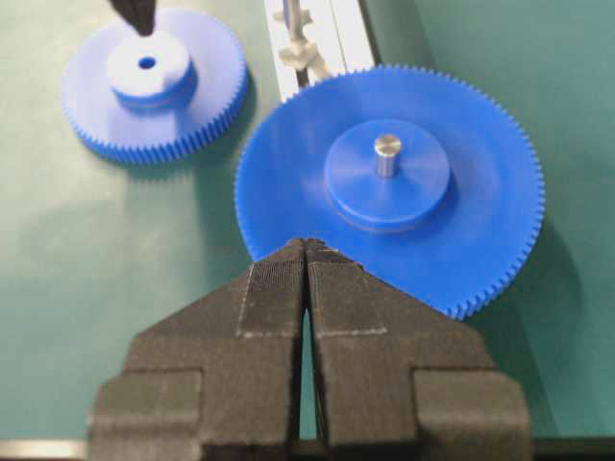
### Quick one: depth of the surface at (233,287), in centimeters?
11.6 cm

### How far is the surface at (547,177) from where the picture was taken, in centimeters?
32.8 cm

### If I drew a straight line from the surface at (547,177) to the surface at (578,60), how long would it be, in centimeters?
8.5 cm

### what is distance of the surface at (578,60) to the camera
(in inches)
14.2 in

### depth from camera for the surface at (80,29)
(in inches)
15.9 in

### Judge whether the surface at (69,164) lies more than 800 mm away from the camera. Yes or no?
no

